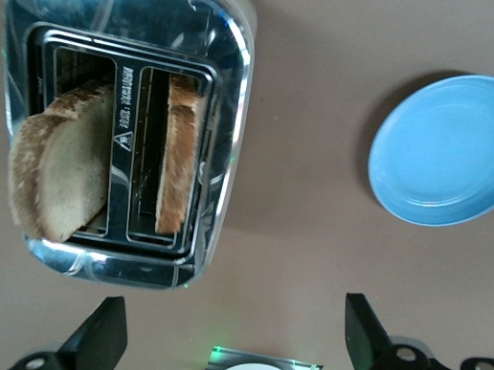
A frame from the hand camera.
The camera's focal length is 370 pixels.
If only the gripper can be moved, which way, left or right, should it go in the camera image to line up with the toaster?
left
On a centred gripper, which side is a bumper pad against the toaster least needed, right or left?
right
